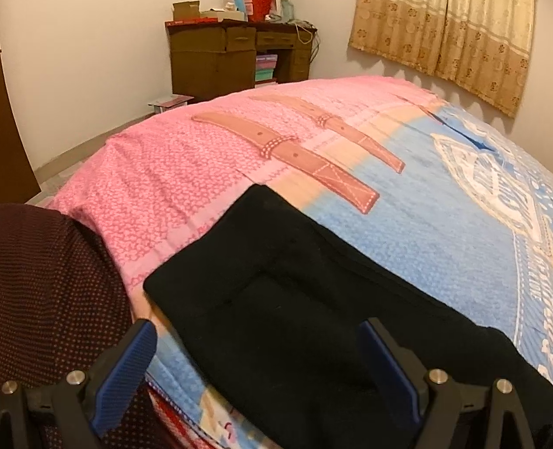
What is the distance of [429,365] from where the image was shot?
138 millimetres

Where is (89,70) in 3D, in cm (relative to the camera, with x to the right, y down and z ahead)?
(-115.0, -102.2, 117.8)

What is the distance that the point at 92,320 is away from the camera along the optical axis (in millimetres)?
139

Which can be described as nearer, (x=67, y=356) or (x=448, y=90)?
(x=67, y=356)

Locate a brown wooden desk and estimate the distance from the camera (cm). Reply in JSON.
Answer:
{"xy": [232, 58], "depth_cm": 147.5}

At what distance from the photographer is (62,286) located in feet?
0.479

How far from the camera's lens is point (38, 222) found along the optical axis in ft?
0.637

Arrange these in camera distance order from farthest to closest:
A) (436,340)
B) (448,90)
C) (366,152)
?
(448,90)
(366,152)
(436,340)

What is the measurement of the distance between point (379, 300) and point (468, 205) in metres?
0.259

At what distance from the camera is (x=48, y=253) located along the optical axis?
0.543 feet

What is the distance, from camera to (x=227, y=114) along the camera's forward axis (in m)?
0.355

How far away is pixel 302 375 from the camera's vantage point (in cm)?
14.4

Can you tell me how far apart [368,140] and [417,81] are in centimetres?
204.3

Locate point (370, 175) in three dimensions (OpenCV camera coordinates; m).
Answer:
(0.114, -0.061, 0.307)

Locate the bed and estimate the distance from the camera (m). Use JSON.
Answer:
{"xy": [416, 219], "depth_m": 0.265}

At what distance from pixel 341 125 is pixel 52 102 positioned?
172.2 centimetres

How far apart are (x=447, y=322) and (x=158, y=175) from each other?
30.3 centimetres

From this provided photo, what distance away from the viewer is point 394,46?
165.0 cm

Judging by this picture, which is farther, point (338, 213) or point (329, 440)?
point (338, 213)
